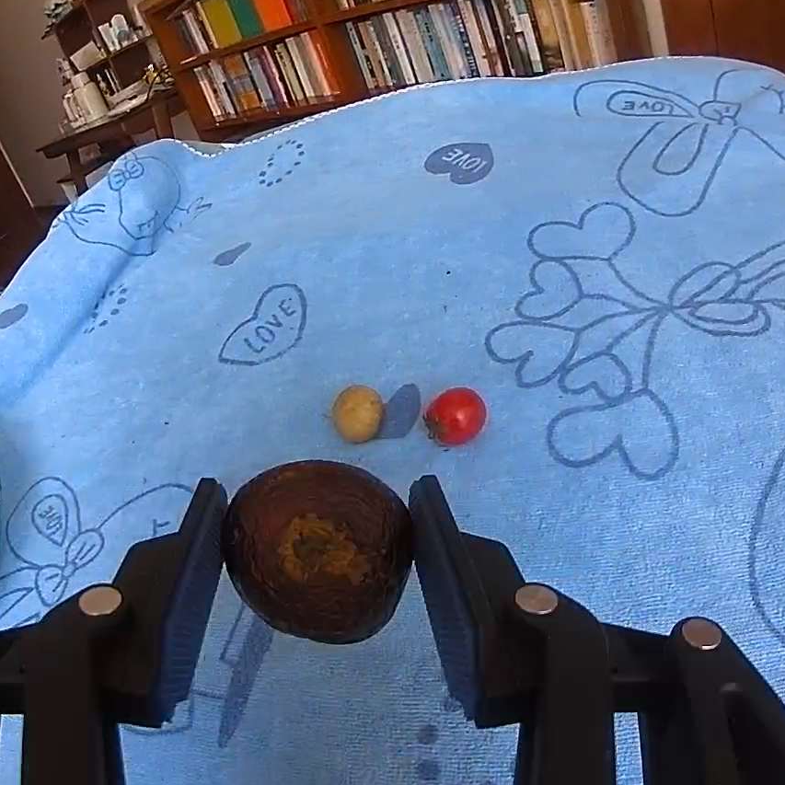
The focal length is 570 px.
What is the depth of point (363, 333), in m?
0.342
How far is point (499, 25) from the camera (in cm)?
113.5
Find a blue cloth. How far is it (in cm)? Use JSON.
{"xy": [760, 407], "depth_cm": 19.9}
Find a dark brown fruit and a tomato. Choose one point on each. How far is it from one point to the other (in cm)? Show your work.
Dark brown fruit: at (315, 536), depth: about 10.7 cm
Tomato: at (458, 415), depth: about 24.7 cm
Offset across the image: about 6.4 cm
Depth offset = 24.7 - 10.7 = 14.0 cm
Straight-line distance = sqrt(offset across the image^2 + depth offset^2) = sqrt(6.4^2 + 14.0^2) = 15.4 cm
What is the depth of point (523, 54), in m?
1.146
